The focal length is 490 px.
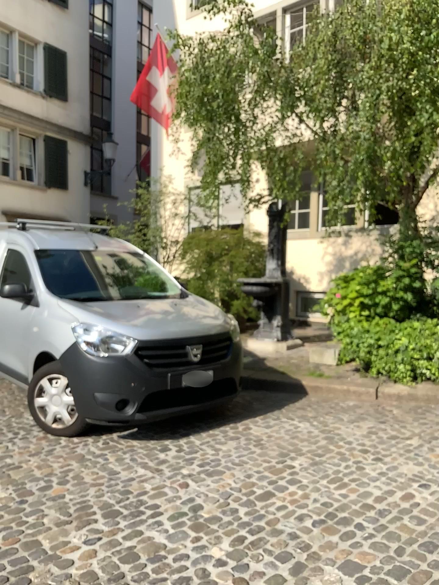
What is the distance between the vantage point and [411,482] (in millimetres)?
2984

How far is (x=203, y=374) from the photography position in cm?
423

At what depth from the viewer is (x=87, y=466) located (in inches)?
127

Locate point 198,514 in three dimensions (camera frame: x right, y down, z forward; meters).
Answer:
(-0.11, 1.19, 2.62)

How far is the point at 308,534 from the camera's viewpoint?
7.92 feet

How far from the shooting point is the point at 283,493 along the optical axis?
2828 millimetres

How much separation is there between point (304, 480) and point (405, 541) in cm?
75

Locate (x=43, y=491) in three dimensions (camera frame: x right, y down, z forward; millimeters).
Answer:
(-1042, 1182, 2885)

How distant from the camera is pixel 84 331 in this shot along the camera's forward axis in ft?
12.2

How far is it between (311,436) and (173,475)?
1189 mm

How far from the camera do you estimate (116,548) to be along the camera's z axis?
2320 millimetres

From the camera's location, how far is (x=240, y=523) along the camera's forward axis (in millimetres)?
2523

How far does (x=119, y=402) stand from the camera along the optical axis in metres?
3.64

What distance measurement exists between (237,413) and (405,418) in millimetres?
1449

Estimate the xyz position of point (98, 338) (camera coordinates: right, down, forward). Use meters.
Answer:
(-0.94, 0.36, 3.76)
